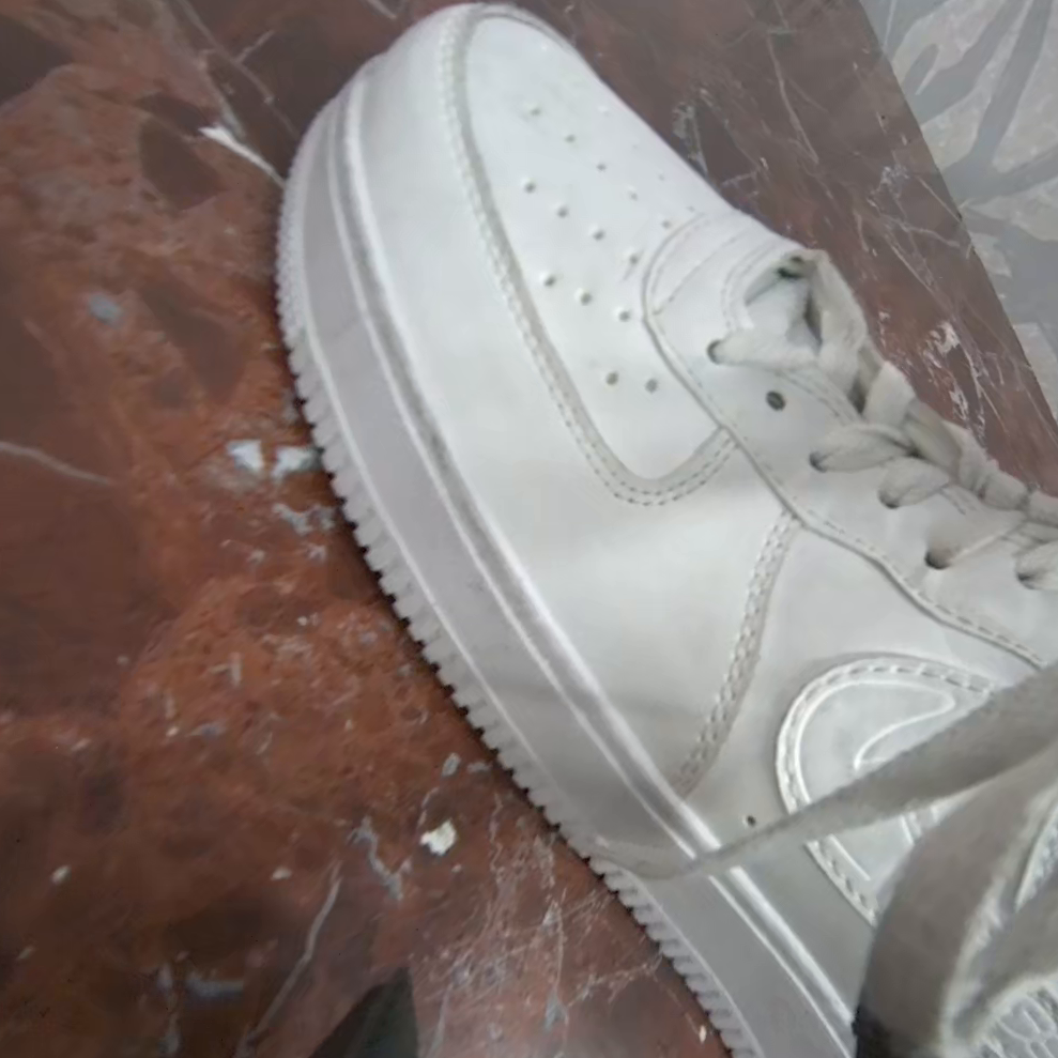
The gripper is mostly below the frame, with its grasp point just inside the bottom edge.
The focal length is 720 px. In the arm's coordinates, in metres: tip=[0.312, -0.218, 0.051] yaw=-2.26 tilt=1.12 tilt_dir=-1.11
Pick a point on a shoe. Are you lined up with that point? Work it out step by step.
Shoe: at (725, 578)
Where the gripper would land if lowered straight down: (460, 1032)
Offset right in the image ≈ 0.013 m
Offset up in the image ≈ 0.063 m
Image right, in the arm's axes = (cos(yaw), sin(yaw)) = (cos(-2.26), sin(-2.26)) = (-0.636, -0.772)
Image up, in the arm's axes = (-sin(yaw), cos(yaw)) = (0.772, -0.636)
Move = offset right * image right + offset up * image up = 0.013 * (-0.636, -0.772) + 0.063 * (0.772, -0.636) = (0.040, -0.050) m
Goal = tip + move = (0.312, -0.218) + (0.040, -0.050) = (0.352, -0.268) m
Length of the move = sqrt(0.040^2 + (-0.050)^2) = 0.064 m
Lined up (within 0.02 m)? 0.064 >= 0.02, so no
